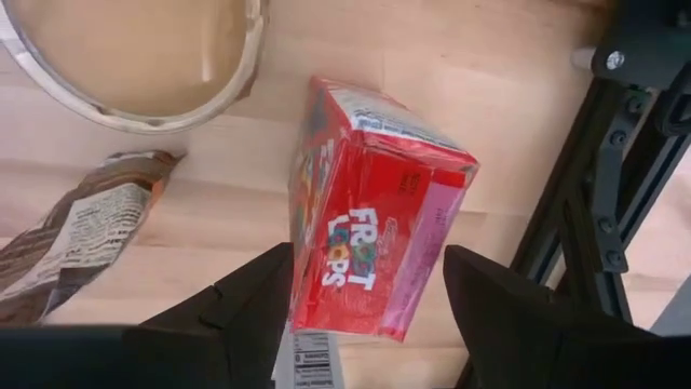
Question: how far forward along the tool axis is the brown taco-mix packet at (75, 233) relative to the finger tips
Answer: Still 3.2 centimetres.

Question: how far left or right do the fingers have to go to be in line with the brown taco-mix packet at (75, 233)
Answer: 12.1 centimetres to the left.

